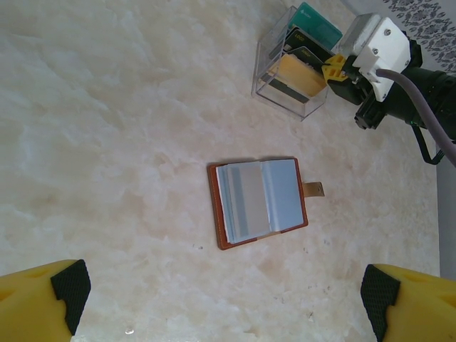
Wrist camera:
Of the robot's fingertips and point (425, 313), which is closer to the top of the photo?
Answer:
The robot's fingertips.
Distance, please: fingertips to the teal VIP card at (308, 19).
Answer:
Roughly 39.8 centimetres.
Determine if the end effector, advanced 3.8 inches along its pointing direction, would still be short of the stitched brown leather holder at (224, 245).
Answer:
Yes.
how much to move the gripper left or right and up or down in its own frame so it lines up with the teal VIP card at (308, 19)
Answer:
Right by 11.4 centimetres; up by 9.4 centimetres.
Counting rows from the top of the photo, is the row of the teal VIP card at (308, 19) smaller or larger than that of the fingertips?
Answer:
Smaller.
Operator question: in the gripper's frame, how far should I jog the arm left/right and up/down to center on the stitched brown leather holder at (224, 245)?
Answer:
Left by 0.1 centimetres; down by 15.1 centimetres.
